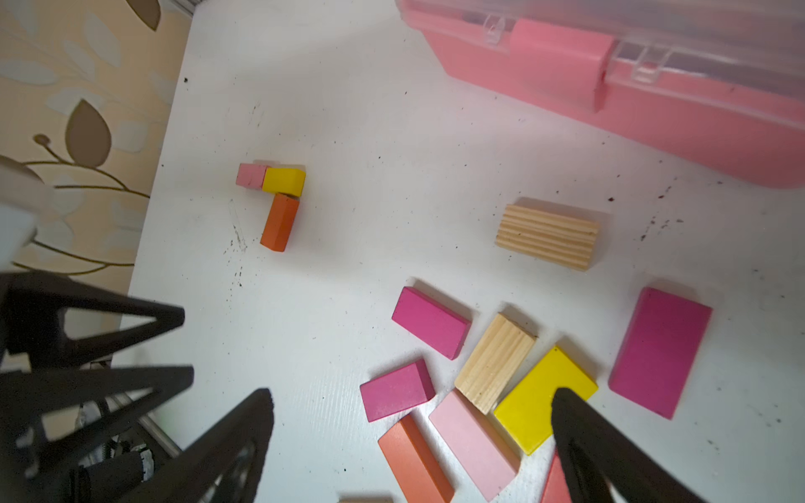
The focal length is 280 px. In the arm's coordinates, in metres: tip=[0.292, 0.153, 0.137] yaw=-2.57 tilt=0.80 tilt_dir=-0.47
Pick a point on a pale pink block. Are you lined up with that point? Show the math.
Pale pink block: at (473, 440)
Going straight down, the gripper lands at: (486, 359)
Error right in the image: about -0.012 m
Error up in the image: about -0.052 m
Image right, in the arm's axes = (cos(yaw), sin(yaw)) = (cos(-2.57), sin(-2.57)) = (-0.841, -0.541)
Image up, in the arm's axes = (-sin(yaw), cos(yaw)) = (0.541, -0.841)
Move = error right * image right + error up * image up = -0.012 * (-0.841, -0.541) + (-0.052) * (0.541, -0.841) = (-0.018, 0.050) m
Target = tip + move = (0.292, 0.153) + (-0.018, 0.050) = (0.274, 0.203) m
Distance to move = sqrt((-0.018)^2 + 0.050^2) = 0.053 m
Lined up (within 0.02 m)? 0.053 >= 0.02, so no
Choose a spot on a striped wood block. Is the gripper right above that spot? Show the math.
Striped wood block: at (494, 363)
Going straight down, the gripper lands at: (486, 359)
Error right in the image: about 0.006 m
Error up in the image: about -0.002 m
Image right, in the arm's axes = (cos(yaw), sin(yaw)) = (cos(-2.57), sin(-2.57)) = (-0.841, -0.541)
Image up, in the arm's axes = (-sin(yaw), cos(yaw)) = (0.541, -0.841)
Move = error right * image right + error up * image up = 0.006 * (-0.841, -0.541) + (-0.002) * (0.541, -0.841) = (-0.006, -0.002) m
Target = tip + move = (0.292, 0.153) + (-0.006, -0.002) = (0.286, 0.151) m
Distance to move = sqrt((-0.006)^2 + (-0.002)^2) = 0.006 m
Lined up (within 0.02 m)? 0.006 < 0.02, so yes
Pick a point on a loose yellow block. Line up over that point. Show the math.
Loose yellow block: at (532, 400)
Going straight down, the gripper lands at: (486, 359)
Error right in the image: about 0.027 m
Error up in the image: about -0.022 m
Image right, in the arm's axes = (cos(yaw), sin(yaw)) = (cos(-2.57), sin(-2.57)) = (-0.841, -0.541)
Image up, in the arm's axes = (-sin(yaw), cos(yaw)) = (0.541, -0.841)
Move = error right * image right + error up * image up = 0.027 * (-0.841, -0.541) + (-0.022) * (0.541, -0.841) = (-0.035, 0.004) m
Target = tip + move = (0.292, 0.153) + (-0.035, 0.004) = (0.257, 0.157) m
Distance to move = sqrt((-0.035)^2 + 0.004^2) = 0.035 m
Lined up to begin with (within 0.02 m)? 0.035 >= 0.02, so no
